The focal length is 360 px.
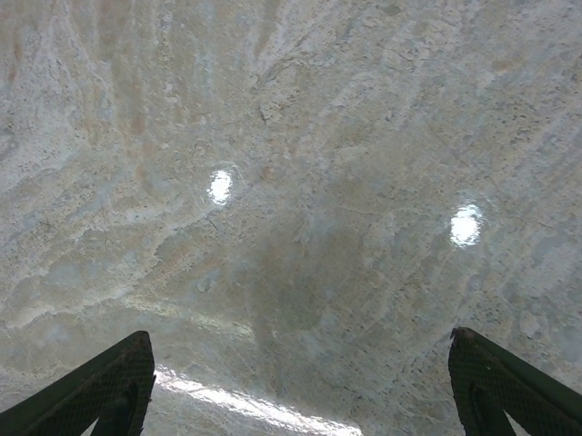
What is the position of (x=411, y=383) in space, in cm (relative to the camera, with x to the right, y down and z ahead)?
(4.0, 5.7, 12.2)

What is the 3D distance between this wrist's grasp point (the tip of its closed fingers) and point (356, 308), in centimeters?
4.0

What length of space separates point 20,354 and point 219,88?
0.148 meters

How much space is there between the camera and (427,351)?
12.2cm

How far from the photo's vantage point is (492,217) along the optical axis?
122 mm

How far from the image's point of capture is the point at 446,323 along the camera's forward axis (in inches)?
4.78

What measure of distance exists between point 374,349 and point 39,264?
0.151m

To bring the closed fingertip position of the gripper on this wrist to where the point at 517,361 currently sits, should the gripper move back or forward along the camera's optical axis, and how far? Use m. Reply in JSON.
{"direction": "back", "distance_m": 0.023}

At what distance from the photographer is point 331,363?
128 mm

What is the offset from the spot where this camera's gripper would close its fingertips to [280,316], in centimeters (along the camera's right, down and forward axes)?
(-0.7, 0.2, 4.0)

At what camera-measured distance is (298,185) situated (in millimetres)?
138

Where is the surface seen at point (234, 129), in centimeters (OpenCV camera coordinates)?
(-2.5, -3.7, 14.7)

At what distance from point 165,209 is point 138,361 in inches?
3.03

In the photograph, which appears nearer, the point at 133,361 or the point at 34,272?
the point at 133,361

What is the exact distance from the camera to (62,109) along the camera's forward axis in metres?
0.169

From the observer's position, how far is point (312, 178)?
0.451ft

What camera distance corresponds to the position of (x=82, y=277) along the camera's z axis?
156 mm

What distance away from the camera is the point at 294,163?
140mm

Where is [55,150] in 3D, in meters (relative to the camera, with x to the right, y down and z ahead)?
(-0.113, -0.032, 0.167)

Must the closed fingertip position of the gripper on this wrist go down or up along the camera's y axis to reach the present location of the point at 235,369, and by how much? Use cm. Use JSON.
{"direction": "down", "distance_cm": 2.3}

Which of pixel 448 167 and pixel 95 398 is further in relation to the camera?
pixel 448 167

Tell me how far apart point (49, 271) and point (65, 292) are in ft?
0.045

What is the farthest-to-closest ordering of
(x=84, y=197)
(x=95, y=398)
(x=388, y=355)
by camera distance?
1. (x=84, y=197)
2. (x=388, y=355)
3. (x=95, y=398)

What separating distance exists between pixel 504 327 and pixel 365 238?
0.178 feet

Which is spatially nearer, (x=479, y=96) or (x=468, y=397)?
(x=468, y=397)

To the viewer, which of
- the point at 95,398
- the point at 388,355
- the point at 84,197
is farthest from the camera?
the point at 84,197
